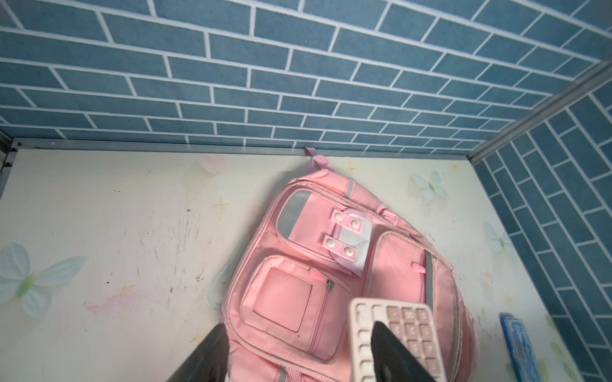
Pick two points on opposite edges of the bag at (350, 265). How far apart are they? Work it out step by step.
Real span ≈ 37.7 cm
Opposite edges: (238, 265), (450, 265)
Span in pixels = 450 − 238 = 212 px
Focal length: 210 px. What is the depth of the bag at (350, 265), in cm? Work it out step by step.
Depth = focal length × real span / span in pixels = 210 × 37.7 / 212 = 37.3 cm
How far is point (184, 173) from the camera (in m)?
0.438
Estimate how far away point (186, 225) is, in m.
0.400
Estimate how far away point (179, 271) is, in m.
0.368
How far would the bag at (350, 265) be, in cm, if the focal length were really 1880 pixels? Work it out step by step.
Depth = focal length × real span / span in pixels = 1880 × 37.7 / 212 = 334.3 cm
